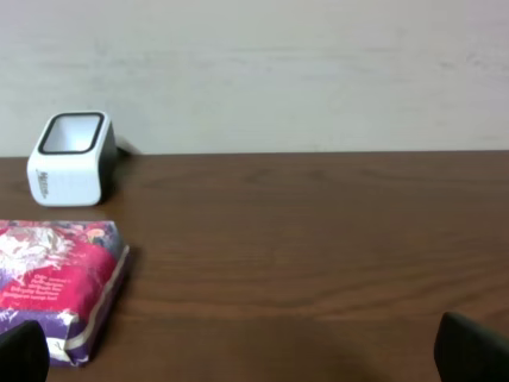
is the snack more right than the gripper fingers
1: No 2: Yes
1
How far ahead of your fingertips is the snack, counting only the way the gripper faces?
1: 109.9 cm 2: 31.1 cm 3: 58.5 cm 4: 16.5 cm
4
